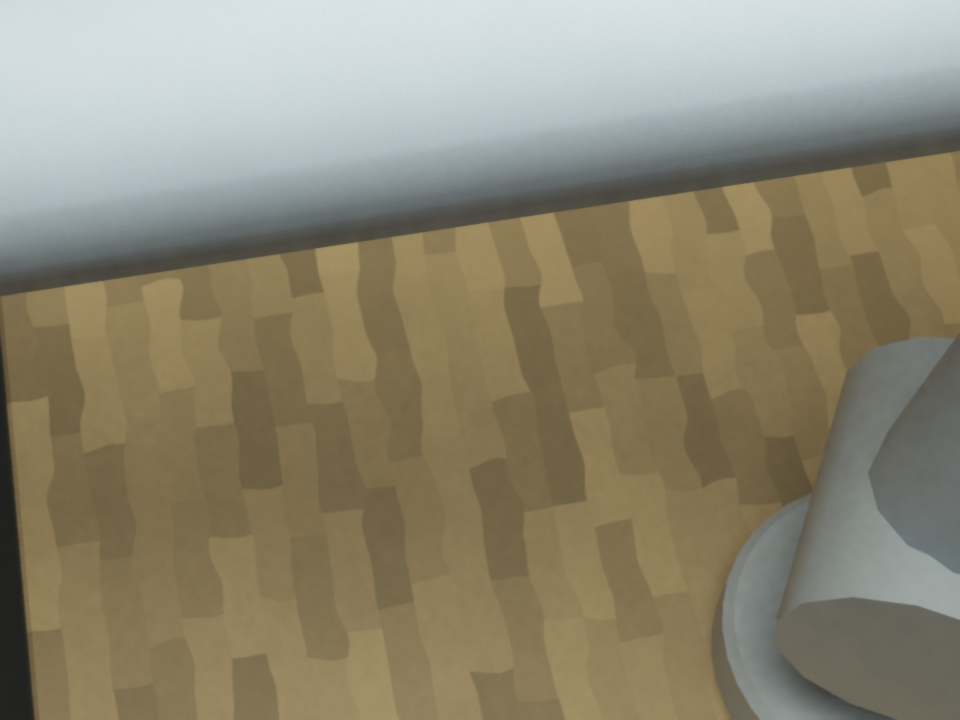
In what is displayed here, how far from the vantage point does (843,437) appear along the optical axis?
0.724 metres

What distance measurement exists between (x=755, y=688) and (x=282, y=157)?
1.394 ft

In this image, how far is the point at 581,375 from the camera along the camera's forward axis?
2.918 feet

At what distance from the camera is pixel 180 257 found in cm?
45.4

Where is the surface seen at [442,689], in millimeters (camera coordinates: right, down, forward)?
(-15, 132, 816)

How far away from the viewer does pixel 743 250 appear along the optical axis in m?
0.926

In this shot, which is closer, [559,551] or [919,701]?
[919,701]

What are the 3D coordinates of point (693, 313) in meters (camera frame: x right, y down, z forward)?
(0.095, -0.021, 0.909)

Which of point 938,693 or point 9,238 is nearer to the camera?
point 9,238

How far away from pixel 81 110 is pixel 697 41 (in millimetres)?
129

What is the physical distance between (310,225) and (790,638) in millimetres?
334

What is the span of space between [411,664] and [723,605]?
0.127 meters

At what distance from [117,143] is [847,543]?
0.344 meters

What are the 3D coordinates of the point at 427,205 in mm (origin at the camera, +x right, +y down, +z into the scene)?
(-11, -33, 437)

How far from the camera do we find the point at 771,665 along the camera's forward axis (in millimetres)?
793

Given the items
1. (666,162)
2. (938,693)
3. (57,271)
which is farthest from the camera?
(938,693)

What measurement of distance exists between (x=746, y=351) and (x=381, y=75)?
50.5 centimetres

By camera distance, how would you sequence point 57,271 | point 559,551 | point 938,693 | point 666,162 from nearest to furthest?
point 666,162, point 57,271, point 938,693, point 559,551

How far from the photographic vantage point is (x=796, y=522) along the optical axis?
82.3cm

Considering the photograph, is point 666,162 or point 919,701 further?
point 919,701

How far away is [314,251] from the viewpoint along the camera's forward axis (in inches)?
35.87

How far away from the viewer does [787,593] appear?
70.8 centimetres

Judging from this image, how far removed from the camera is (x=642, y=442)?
2.873 ft
